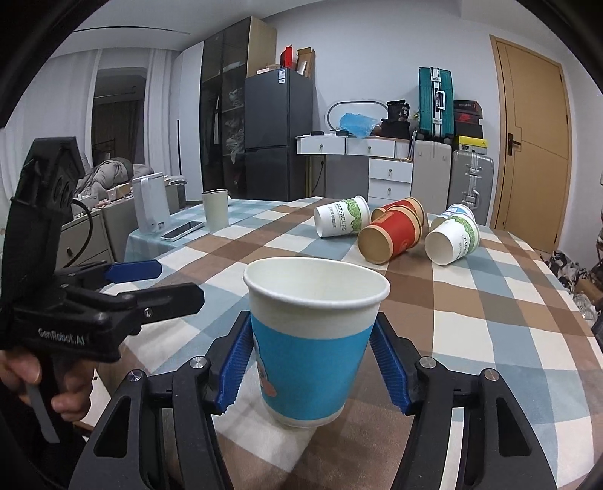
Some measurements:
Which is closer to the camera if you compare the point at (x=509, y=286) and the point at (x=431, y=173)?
the point at (x=509, y=286)
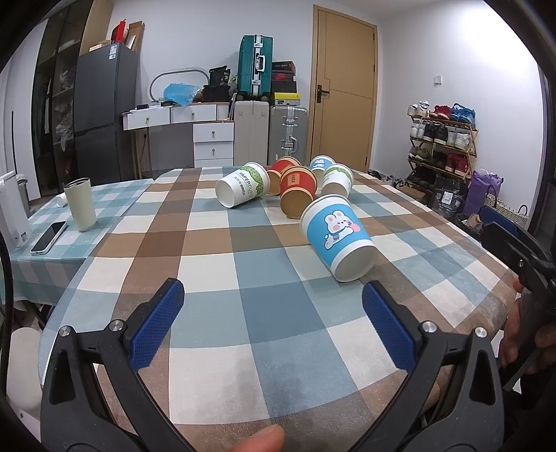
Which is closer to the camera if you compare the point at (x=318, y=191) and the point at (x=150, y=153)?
the point at (x=318, y=191)
